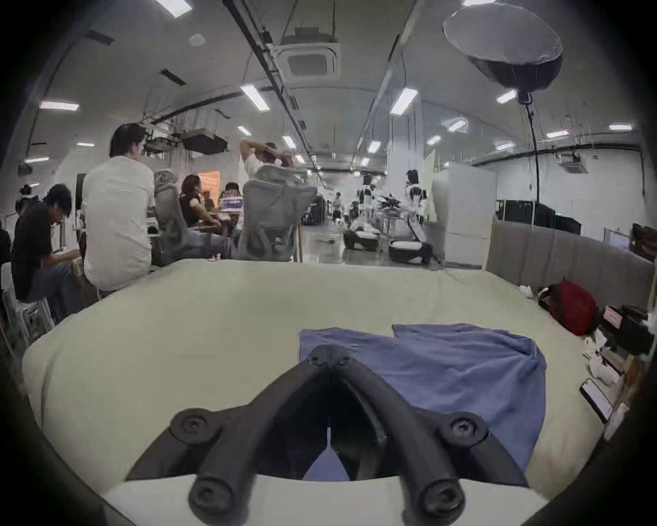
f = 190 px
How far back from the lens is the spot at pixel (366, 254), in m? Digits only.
3.527
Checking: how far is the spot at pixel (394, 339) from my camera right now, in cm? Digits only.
42.9
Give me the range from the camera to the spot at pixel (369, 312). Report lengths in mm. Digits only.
565
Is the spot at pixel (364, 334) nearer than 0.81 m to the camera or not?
Yes.
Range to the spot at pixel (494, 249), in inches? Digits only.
37.4
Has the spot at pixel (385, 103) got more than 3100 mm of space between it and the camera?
Yes.
